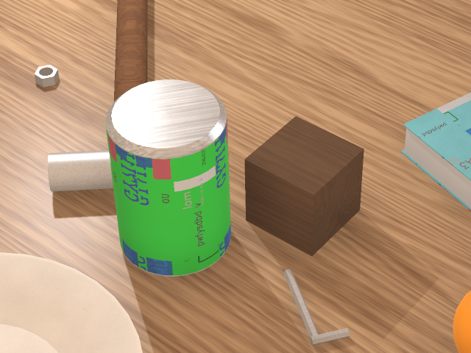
- What's the range from the camera to the hex key at (307, 316)? Report lengths in cm.
- approx. 74.4 centimeters
- Which is the more faraway one, the nut at (46, 76) or the cube at (303, 184)?
- the nut
- How far from the camera would you say pixel (241, 147) is? Report lengths in cm.
- approx. 87.2 centimeters
